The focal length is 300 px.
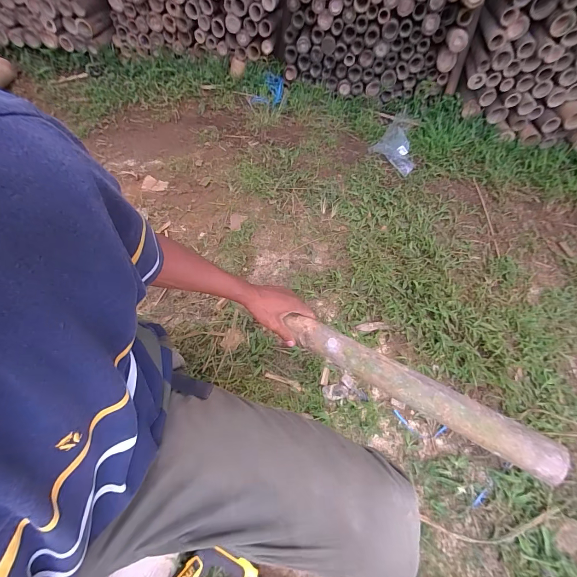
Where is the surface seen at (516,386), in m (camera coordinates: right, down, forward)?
(0.560, 0.241, 0.733)

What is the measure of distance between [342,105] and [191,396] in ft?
4.92

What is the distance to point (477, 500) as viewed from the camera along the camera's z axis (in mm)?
620

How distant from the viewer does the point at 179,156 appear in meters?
1.18

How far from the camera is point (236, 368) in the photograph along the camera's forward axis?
0.74 m

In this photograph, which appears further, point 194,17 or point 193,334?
point 194,17

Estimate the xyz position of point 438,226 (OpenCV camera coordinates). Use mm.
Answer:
(519, -214, 1034)

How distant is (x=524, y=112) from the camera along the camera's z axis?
132.7 cm

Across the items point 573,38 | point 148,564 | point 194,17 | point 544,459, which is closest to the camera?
point 544,459

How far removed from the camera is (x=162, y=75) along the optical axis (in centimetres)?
147.2

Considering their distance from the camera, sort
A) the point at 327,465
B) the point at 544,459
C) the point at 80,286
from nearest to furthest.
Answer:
1. the point at 80,286
2. the point at 327,465
3. the point at 544,459

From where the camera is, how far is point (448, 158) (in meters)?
1.23

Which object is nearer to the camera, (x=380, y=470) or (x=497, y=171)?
(x=380, y=470)

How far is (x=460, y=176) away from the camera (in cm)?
117.6

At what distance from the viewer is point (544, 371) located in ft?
2.49

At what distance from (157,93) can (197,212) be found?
811mm

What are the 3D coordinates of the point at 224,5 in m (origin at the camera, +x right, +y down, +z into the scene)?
(-0.283, -1.248, 1.315)

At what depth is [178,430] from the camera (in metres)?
0.38

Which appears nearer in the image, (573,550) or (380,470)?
(380,470)

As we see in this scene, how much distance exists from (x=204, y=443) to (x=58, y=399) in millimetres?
221

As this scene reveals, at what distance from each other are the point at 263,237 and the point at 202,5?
119.4cm

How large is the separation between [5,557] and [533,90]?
1909 mm

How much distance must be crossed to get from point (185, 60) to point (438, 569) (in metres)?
2.07
